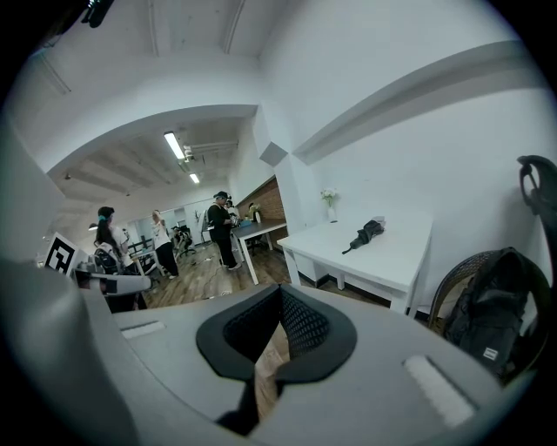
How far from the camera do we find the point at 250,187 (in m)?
2.99

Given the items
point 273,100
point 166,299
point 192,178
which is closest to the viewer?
point 273,100

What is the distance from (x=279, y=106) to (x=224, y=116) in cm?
63.7

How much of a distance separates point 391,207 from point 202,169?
17.147 feet

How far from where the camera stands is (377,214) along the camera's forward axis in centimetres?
77.7

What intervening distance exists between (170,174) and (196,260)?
364.1 cm

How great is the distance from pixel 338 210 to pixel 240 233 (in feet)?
4.47

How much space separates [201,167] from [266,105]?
12.688 feet

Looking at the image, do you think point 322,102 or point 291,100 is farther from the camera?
point 291,100

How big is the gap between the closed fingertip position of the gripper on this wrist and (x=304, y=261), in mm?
1485

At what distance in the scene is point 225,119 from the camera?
7.694 ft

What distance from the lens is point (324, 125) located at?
30.61 inches

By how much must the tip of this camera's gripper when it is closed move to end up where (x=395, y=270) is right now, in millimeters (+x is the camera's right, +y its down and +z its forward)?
(345, 94, 184)

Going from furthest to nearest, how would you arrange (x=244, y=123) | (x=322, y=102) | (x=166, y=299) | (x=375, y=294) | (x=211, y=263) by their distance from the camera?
(x=211, y=263)
(x=244, y=123)
(x=166, y=299)
(x=375, y=294)
(x=322, y=102)

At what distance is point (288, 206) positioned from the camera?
4.910ft

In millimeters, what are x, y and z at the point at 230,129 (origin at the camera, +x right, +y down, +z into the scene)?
(-1185, -2206, 2727)

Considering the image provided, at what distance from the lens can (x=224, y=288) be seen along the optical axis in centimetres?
179.4

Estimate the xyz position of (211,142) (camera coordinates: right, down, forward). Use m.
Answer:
(-1.833, -2.093, 3.024)

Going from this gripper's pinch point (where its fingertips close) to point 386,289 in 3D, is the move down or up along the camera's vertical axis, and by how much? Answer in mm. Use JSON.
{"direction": "down", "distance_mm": 143}

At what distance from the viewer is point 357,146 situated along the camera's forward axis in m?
0.77

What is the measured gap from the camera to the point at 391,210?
680mm

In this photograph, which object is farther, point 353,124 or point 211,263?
point 211,263

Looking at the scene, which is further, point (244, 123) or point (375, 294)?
point (244, 123)

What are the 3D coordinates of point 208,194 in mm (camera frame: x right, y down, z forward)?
(-2934, -1041, 5045)

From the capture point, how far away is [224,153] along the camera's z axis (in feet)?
12.53

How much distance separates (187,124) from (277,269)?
10.876 ft

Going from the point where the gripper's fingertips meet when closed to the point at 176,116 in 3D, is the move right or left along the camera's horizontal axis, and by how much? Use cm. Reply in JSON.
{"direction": "left", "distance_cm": 103.4}
